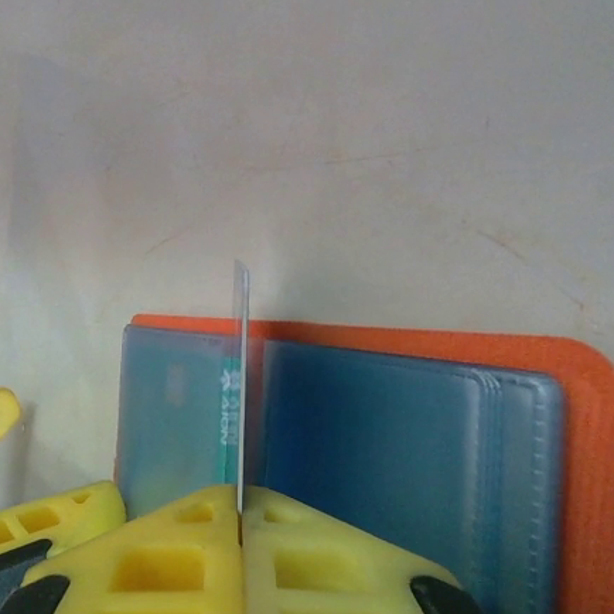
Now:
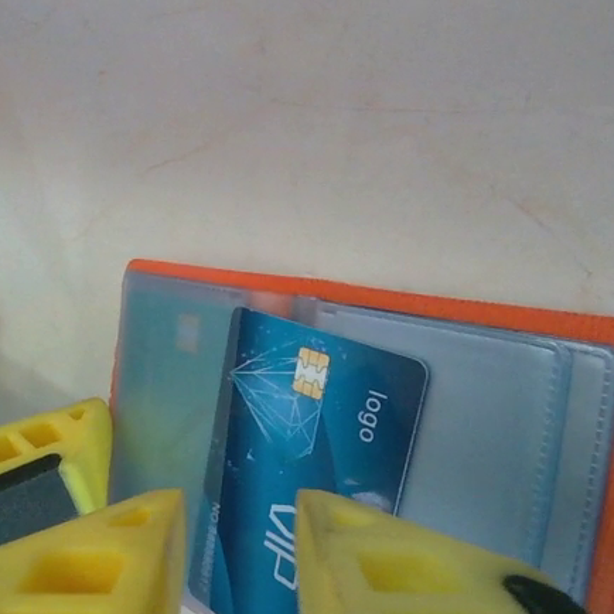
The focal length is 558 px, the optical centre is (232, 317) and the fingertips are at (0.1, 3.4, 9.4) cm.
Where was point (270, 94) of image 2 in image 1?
[248, 162]
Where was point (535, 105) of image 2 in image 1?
[495, 130]
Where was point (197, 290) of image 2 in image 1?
[182, 341]
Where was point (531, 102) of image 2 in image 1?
[490, 128]
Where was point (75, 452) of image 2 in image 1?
[70, 536]
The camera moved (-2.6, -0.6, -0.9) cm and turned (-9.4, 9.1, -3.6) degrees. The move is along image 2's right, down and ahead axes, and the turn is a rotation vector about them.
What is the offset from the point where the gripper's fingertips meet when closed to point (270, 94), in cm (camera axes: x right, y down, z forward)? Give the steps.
Same point in image 1: (248, 162)
Lens distortion: small
Corrected for the turn = (248, 162) rotated by (9.4, -9.1, 3.6) degrees = (170, 55)
Disparity in x = 170 - 270 = -100 px
Pixels from centre = 170 - 232 = -62 px
Depth = (focal length * move right - pixels from centre * move ahead) / disparity = (558 * (-2.6) - (-62) * (-0.9)) / (-100) = (-1450.8 - 55.8) / (-100) = -1506.6 / (-100) = 15.1 cm
Right of the camera = (x - centre x) * depth / focal length = (270 - 232) * 15.1 / 558 = 1.0 cm
Down from the camera = (y - centre y) * depth / focal length = (94 - 317) * 15.1 / 558 = -6.0 cm
Offset = (right, down, depth) - fingertips = (1.0, -6.0, 15.1) - (0.1, 3.4, 9.4) = (0.9, -9.4, 5.7) cm
Between the fingers? no
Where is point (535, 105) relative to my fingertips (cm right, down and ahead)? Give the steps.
Same point in image 1: (495, 130)
Lens distortion: small
Corrected for the turn = (495, 130) rotated by (9.4, -9.1, 3.6) degrees = (421, 52)
Disparity in x = 421 - 535 = -114 px
Pixels from centre = 421 - 232 = 189 px
Depth = (focal length * move right - pixels from centre * move ahead) / disparity = (558 * (-2.6) - 189 * (-0.9)) / (-114) = (-1450.8 - (-170.1)) / (-114) = -1280.7 / (-114) = 11.2 cm
Right of the camera = (x - centre x) * depth / focal length = (535 - 232) * 11.2 / 558 = 6.1 cm
Down from the camera = (y - centre y) * depth / focal length = (105 - 317) * 11.2 / 558 = -4.3 cm
Offset = (right, down, depth) - fingertips = (6.1, -4.3, 11.2) - (0.1, 3.4, 9.4) = (6.0, -7.7, 1.8) cm
Between the fingers? no
